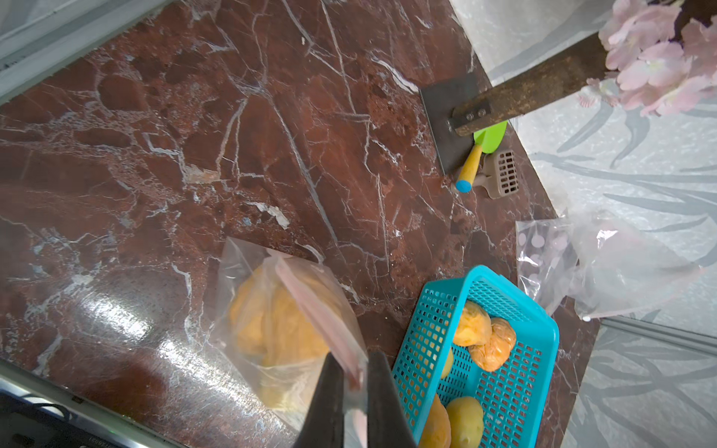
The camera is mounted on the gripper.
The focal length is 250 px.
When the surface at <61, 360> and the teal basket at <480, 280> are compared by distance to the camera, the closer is the surface at <61, 360>.
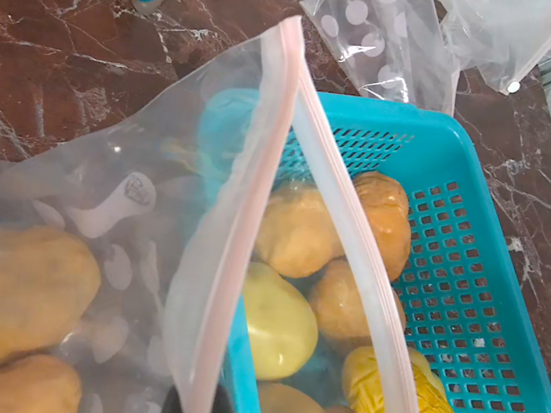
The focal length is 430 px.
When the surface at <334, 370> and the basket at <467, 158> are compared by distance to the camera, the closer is the surface at <334, 370>.
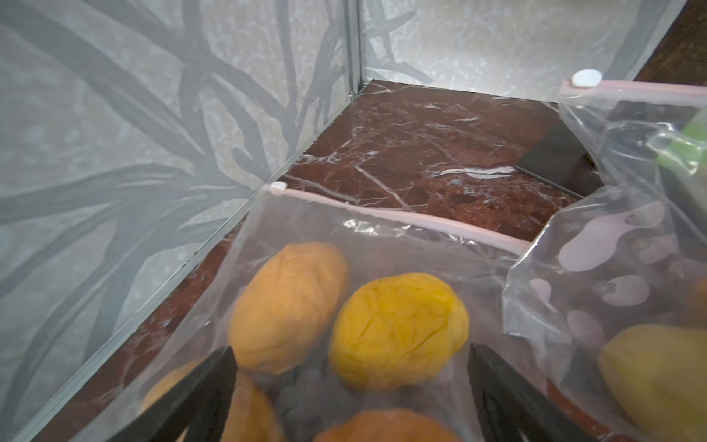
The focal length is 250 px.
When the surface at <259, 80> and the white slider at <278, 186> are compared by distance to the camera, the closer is the white slider at <278, 186>.
